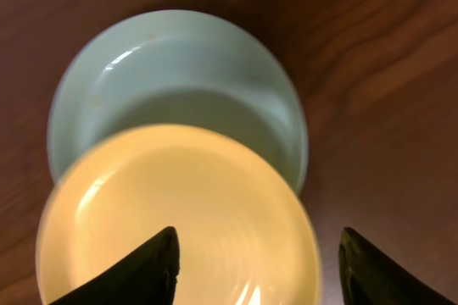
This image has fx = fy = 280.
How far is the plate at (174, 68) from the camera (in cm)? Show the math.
Actual size ≈ 18.1 cm
Edges: (56, 93), (298, 103)
Apparent size = √((298 − 56)² + (103 − 93)²) = 242 px
Depth = focal length × actual size / apparent size = 280 × 18.1 / 242 = 20.9 cm
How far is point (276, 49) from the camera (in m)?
0.206
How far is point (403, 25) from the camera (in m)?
0.195
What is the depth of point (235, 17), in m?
0.209
